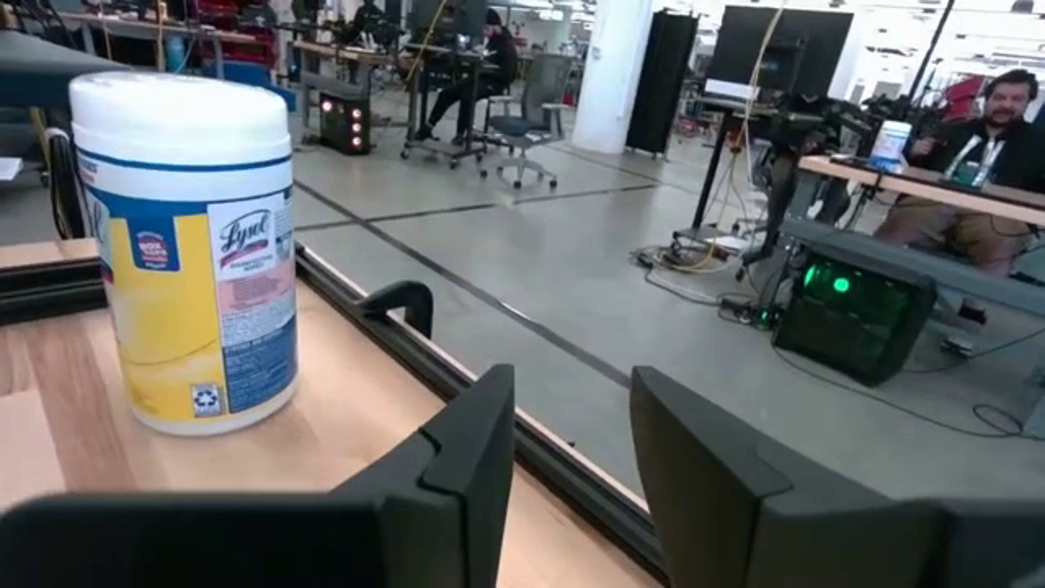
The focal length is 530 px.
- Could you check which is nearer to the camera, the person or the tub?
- the tub
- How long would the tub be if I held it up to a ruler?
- ~0.22 metres
